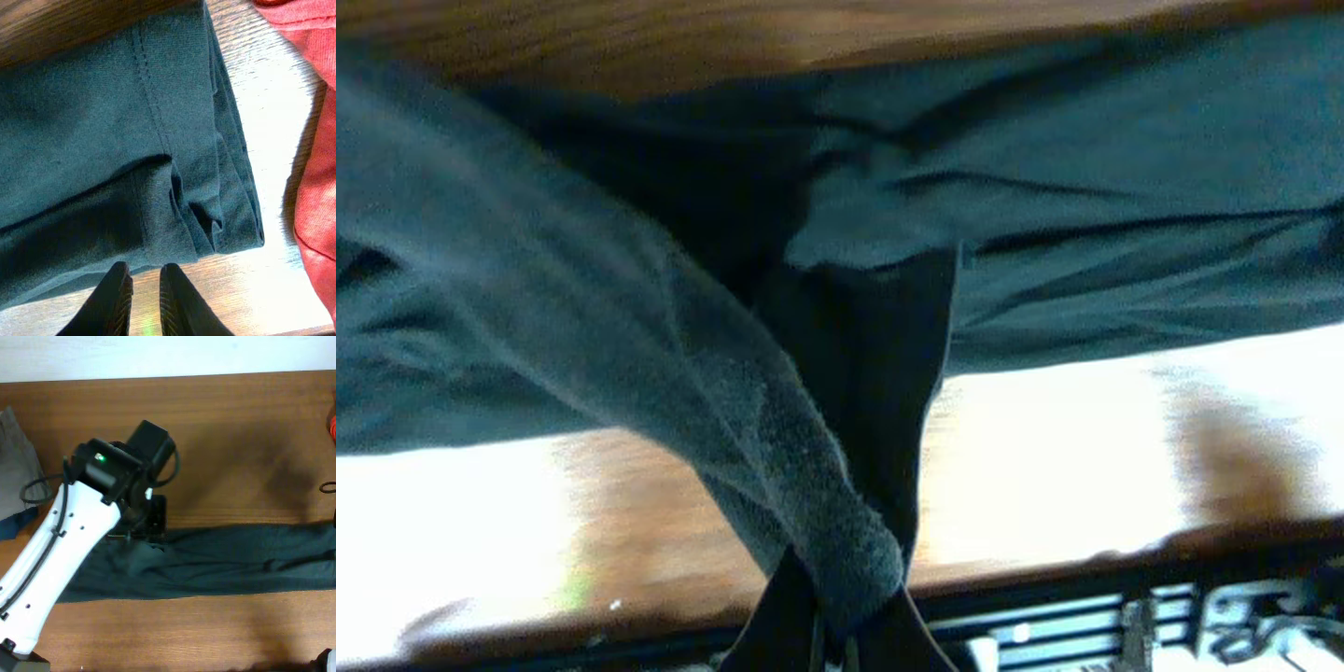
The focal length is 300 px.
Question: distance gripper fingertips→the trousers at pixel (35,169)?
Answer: 81 millimetres

